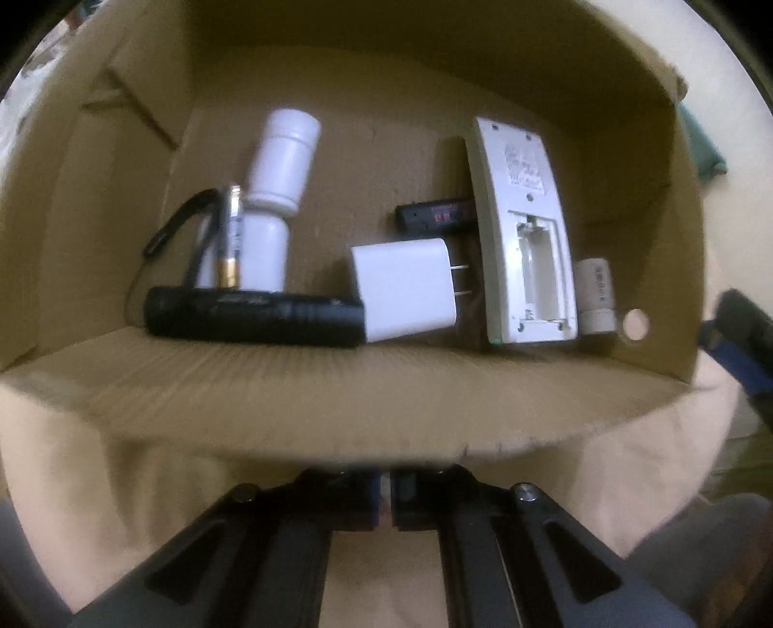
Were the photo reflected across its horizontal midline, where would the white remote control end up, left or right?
right
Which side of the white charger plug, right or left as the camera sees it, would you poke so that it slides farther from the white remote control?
right
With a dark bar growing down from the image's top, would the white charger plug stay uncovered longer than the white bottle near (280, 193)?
yes
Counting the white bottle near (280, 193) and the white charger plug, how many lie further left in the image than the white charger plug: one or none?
one
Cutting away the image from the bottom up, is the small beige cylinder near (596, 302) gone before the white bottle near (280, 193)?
yes
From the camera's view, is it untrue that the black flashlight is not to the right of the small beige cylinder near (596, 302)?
no
